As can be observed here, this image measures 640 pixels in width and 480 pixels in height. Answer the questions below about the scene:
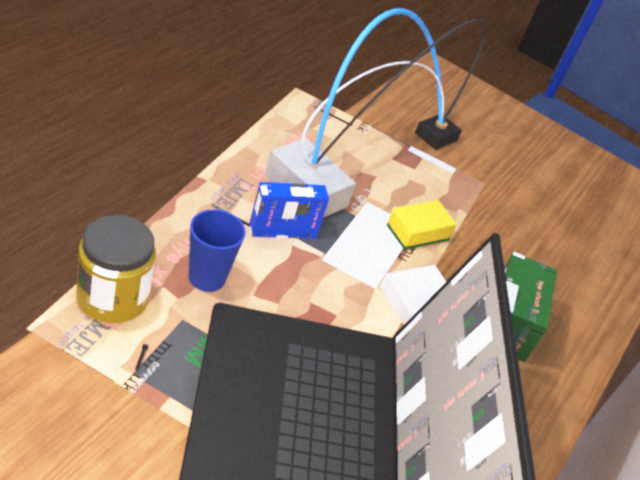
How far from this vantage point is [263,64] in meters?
3.150

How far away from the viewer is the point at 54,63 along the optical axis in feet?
9.341

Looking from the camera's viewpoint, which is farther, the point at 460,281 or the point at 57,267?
the point at 57,267

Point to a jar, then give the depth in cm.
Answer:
(115,269), 95.6 cm

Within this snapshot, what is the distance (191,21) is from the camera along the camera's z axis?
10.631 ft

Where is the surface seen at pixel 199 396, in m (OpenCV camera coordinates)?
(-0.137, 0.178, 0.965)

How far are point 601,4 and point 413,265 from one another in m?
1.463

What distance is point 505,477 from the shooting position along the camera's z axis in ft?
2.516

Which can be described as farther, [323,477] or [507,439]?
[323,477]

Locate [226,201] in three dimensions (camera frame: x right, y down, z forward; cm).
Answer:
(-13.5, -5.6, 122.6)

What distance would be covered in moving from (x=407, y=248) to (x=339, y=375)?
280mm

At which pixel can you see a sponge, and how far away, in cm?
(421, 224), 123.8 cm

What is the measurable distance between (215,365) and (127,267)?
0.514 ft

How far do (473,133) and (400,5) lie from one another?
239.6 cm

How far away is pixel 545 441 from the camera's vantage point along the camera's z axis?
1056 mm

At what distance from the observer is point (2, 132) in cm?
254.5

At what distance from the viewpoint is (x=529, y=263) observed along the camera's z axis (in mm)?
1176

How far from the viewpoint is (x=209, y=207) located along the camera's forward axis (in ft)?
3.966

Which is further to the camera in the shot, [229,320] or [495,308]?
[229,320]
